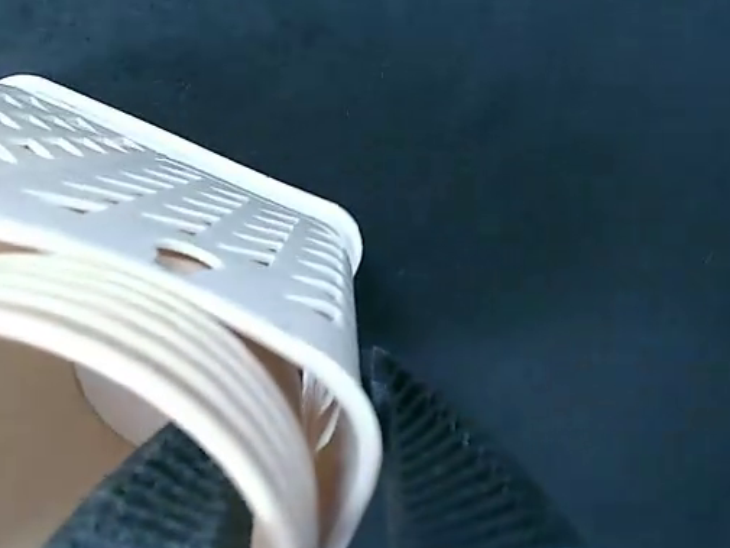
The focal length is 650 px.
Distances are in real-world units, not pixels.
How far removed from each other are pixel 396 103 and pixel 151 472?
168 mm

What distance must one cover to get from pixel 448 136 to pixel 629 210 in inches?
2.82

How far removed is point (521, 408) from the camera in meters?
0.259

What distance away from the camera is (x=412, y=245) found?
9.62 inches

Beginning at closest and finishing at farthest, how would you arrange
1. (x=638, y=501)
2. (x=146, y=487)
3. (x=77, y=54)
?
(x=146, y=487), (x=77, y=54), (x=638, y=501)

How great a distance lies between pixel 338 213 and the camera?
0.770 ft

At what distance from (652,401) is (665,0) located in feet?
0.483

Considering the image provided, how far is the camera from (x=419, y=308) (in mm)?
249

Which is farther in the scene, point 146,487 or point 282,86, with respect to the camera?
point 282,86

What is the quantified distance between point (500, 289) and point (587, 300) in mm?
33

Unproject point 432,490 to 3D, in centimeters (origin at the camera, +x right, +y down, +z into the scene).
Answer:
(1.0, 3.2, 9.7)

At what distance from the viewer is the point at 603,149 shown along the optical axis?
0.779 ft

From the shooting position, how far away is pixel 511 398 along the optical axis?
258 mm

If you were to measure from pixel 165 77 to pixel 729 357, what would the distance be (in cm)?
23.5

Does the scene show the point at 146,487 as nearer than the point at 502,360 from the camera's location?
Yes

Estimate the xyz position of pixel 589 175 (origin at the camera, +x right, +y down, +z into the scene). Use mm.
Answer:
(81, -35, 240)

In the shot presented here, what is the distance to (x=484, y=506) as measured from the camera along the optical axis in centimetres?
9.2

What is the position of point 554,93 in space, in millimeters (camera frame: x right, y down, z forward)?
(66, -63, 233)

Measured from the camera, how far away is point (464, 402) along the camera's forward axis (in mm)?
258

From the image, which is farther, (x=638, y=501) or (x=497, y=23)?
(x=638, y=501)

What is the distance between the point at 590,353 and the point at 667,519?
0.265 feet

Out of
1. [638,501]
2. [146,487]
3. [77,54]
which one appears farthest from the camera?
[638,501]

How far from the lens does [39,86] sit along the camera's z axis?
0.739ft
